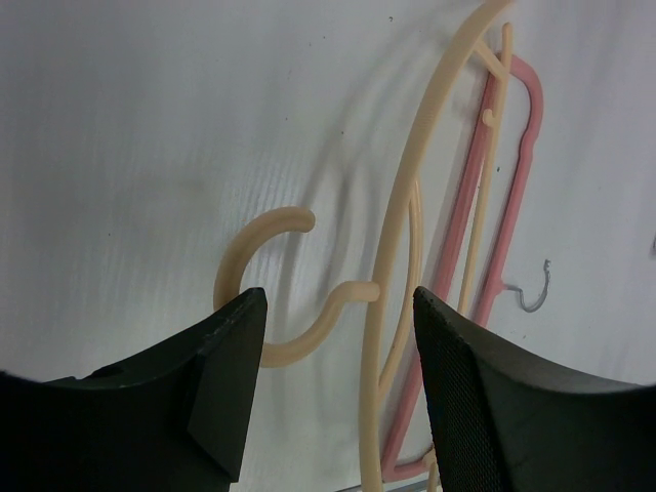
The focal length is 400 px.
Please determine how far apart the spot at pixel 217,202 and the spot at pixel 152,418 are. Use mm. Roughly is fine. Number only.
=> 157
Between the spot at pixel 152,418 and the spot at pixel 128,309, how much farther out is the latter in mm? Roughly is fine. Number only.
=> 134
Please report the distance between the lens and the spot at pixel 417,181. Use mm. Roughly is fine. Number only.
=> 273
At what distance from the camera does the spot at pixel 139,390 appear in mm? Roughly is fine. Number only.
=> 60
